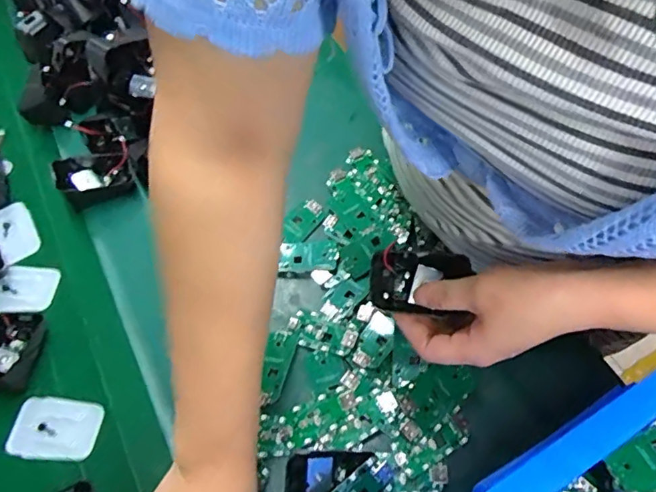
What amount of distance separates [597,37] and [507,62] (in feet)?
0.105

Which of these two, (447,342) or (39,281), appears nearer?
(447,342)

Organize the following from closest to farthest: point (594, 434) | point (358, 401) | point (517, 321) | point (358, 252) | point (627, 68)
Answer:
point (627, 68) < point (594, 434) < point (517, 321) < point (358, 401) < point (358, 252)

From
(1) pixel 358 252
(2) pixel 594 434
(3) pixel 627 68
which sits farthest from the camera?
(1) pixel 358 252

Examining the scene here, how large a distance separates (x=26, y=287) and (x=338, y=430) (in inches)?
12.96

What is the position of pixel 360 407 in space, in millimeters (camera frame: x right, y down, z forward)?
(27, 131, 416)

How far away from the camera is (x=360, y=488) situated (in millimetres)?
369

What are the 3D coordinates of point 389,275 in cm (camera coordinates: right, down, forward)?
(4.4, 2.1, 36.2)

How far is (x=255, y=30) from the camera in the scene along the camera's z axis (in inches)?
8.48

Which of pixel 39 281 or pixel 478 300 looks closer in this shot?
pixel 478 300

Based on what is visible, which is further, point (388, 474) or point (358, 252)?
point (358, 252)

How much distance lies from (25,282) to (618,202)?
510 millimetres

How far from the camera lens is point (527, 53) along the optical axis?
188mm

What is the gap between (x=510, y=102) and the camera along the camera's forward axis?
215 mm

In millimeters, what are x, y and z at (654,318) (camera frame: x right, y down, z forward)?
(180, 40, 273)

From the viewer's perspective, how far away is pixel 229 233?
274mm

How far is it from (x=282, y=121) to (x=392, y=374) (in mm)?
244

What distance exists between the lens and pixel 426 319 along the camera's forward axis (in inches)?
13.81

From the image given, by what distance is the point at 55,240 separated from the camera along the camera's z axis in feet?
1.758

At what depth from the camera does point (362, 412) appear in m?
0.415

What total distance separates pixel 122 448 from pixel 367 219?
0.936 feet

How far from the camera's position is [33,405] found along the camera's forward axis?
17.67 inches

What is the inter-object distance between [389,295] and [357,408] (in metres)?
0.113
